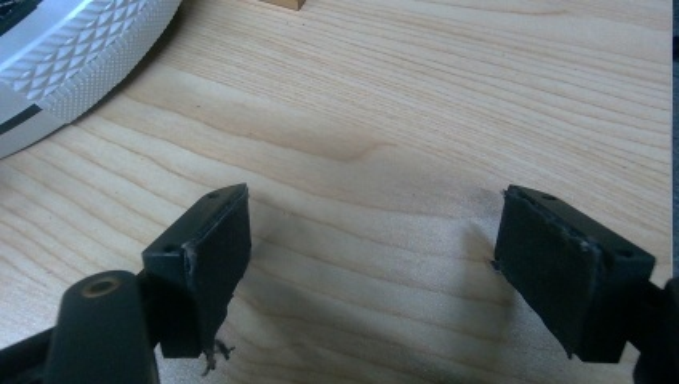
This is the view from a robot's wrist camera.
Input: Is pixel (434,112) nearer than 9 cm to the camera or not?
Output: no
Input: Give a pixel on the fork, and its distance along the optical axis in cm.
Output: I can't see the fork here.
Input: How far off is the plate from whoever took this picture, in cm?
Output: The camera can't see the plate from here.
